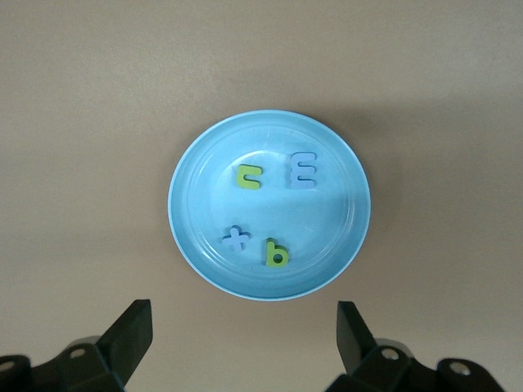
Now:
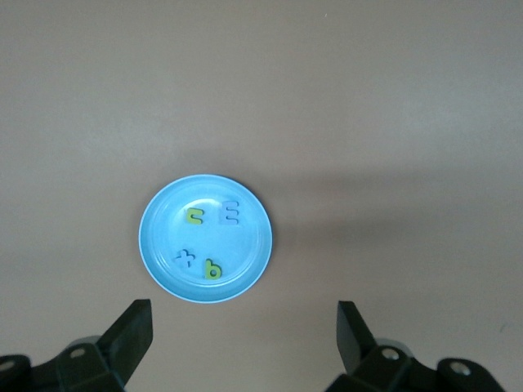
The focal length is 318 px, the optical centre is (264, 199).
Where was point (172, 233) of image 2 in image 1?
[217, 203]
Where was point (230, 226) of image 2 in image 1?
[303, 191]
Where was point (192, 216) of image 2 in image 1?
[245, 178]
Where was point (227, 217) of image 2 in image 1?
[299, 177]
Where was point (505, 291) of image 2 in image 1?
out of view
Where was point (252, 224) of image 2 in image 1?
[336, 187]
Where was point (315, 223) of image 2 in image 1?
[433, 183]
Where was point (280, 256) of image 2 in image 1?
[376, 233]
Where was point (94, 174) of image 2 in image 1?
[95, 117]
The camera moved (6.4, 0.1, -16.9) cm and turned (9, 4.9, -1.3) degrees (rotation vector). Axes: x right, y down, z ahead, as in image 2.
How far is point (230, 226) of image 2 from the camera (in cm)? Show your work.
Match in image 1: (303, 191)
Lens distortion: small
With the camera's turn undone = (303, 191) rotated by (-9, -4.9, 1.3) degrees = (275, 242)
Shift in x = 275 - 230 = 45 px
Pixels from centre = 275 - 264 = 11 px
Depth = (focal length * move right - pixels from centre * move ahead) / shift = (318 * 6.4 - 11 * (-16.9)) / 45 = (2035.2 - (-185.9)) / 45 = 2221.1 / 45 = 49.4 cm
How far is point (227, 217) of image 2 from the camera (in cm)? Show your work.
Match in image 1: (299, 177)
Lens distortion: small
With the camera's turn undone = (299, 177) rotated by (-9, -4.9, 1.3) degrees = (272, 228)
Shift in x = 272 - 227 = 45 px
Pixels from centre = 272 - 264 = 8 px
Depth = (focal length * move right - pixels from centre * move ahead) / shift = (318 * 6.4 - 8 * (-16.9)) / 45 = (2035.2 - (-135.2)) / 45 = 2170.4 / 45 = 48.2 cm
